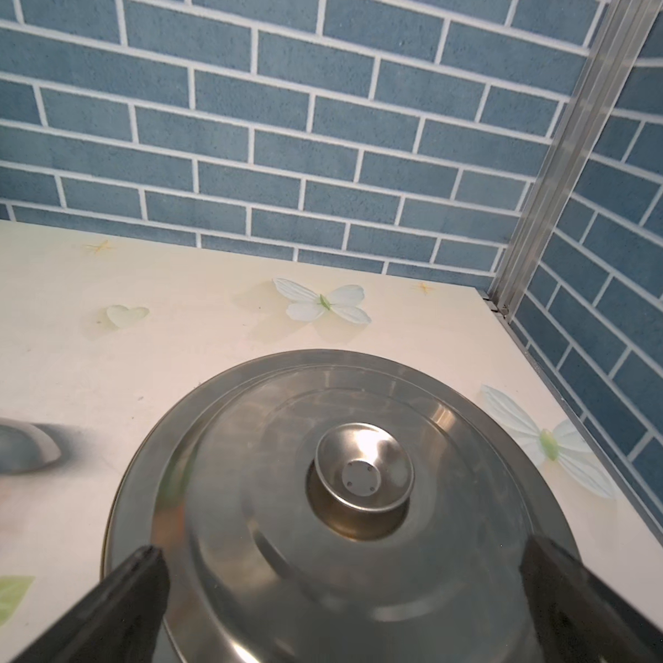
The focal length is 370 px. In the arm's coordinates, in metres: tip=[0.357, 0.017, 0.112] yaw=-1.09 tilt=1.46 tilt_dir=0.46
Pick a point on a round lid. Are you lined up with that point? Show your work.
Round lid: pixel (317, 401)
Spot straight below the gripper: below the picture
Error right in the picture ≈ -0.001 m
Error up in the picture ≈ 0.149 m
Picture right, in the arm's axes = (cos(yaw), sin(yaw)) = (cos(-1.09), sin(-1.09)) = (0.462, -0.887)
Picture up, in the arm's axes = (-sin(yaw), cos(yaw)) = (0.887, 0.462)
Move = error right · picture right + error up · picture up = -0.001 · (0.462, -0.887) + 0.149 · (0.887, 0.462) = (0.132, 0.070) m
Target = tip + move = (0.357, 0.017) + (0.132, 0.070) = (0.489, 0.087) m
Length of the move = √(0.132² + 0.070²) = 0.149 m
Lined up (within 0.02 m)? 0.149 ≥ 0.02, so no
